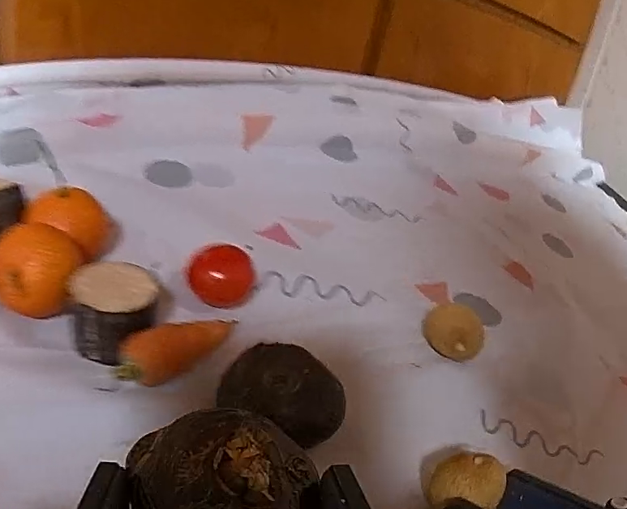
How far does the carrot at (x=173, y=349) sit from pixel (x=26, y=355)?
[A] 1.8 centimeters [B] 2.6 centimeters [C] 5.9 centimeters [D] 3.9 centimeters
[C]
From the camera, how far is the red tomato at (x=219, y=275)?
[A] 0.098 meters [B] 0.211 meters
[B]
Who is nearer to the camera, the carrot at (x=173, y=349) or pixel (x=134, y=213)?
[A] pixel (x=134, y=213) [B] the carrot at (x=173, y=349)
[B]
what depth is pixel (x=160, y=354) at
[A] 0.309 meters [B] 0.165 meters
[B]
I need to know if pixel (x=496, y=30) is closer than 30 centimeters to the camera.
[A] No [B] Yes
[A]
